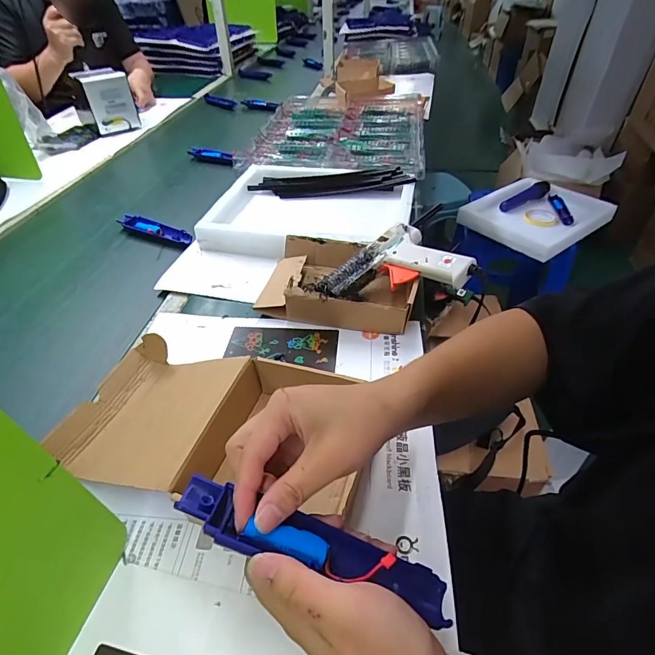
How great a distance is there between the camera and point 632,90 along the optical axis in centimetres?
155.4

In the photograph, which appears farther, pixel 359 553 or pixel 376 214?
pixel 376 214

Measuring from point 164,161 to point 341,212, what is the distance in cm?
50.8

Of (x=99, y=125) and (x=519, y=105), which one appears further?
(x=519, y=105)

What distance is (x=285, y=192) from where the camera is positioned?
794 millimetres

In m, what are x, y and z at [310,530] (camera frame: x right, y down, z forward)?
(-0.010, 0.125, 0.251)

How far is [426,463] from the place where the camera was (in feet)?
1.306

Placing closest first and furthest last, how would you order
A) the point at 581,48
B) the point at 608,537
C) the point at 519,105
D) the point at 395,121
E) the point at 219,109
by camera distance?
the point at 608,537
the point at 395,121
the point at 219,109
the point at 581,48
the point at 519,105

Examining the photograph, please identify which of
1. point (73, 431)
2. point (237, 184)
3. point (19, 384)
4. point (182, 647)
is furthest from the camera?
point (237, 184)

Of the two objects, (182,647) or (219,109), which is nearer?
(182,647)

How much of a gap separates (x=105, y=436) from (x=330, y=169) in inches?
24.70

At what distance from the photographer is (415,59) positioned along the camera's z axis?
1.438 m

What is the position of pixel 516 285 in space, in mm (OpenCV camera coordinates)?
(621, -136, 1340)

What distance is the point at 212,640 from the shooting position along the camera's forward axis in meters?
0.304

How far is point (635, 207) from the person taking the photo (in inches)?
58.55

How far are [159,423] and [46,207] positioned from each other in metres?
0.644

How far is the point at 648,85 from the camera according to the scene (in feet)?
4.626

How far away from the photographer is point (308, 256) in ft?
2.101

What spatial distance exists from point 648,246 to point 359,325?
147.3 centimetres

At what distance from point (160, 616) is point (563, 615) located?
341 mm

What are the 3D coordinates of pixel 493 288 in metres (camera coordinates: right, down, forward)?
(0.585, -0.137, 1.433)

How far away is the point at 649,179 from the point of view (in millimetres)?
1463

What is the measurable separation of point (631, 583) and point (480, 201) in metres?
0.955
